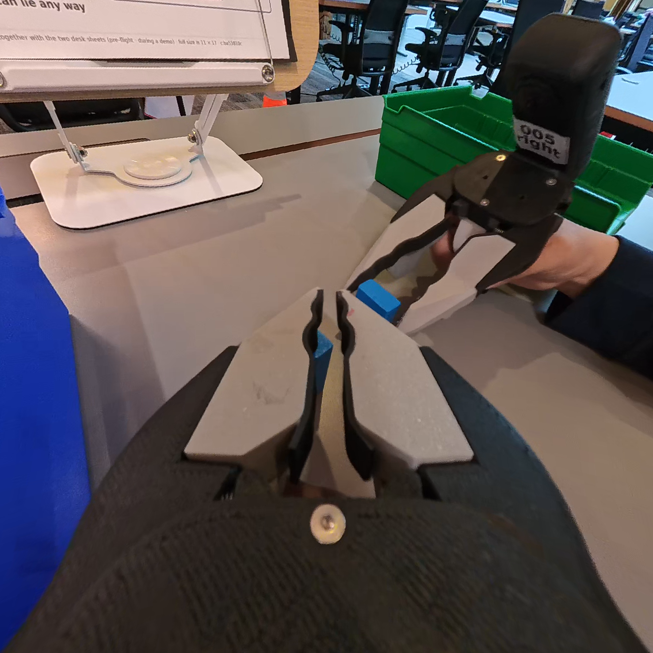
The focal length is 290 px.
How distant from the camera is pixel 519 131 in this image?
18.7 cm

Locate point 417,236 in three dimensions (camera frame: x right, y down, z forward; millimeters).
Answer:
(68, -68, 217)

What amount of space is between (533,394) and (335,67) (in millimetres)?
3811

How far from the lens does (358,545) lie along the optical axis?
48mm

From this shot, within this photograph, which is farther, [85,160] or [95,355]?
[85,160]

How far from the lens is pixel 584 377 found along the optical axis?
258 mm

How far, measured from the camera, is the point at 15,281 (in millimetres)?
143

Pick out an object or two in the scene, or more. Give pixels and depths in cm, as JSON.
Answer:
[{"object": "green bin", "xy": [455, 134], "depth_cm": 31.0}]

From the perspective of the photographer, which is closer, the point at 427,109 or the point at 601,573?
the point at 601,573

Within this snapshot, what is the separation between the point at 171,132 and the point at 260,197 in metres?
0.22

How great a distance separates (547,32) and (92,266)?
1.142 ft

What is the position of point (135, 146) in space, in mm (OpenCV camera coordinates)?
(-256, -242, 391)

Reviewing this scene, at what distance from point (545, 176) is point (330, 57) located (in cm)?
398.4

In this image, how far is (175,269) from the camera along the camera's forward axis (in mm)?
273

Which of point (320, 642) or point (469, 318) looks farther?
point (469, 318)

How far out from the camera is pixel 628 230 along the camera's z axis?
1.438 ft

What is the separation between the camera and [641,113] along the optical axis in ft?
3.77

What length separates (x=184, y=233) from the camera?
0.31 metres
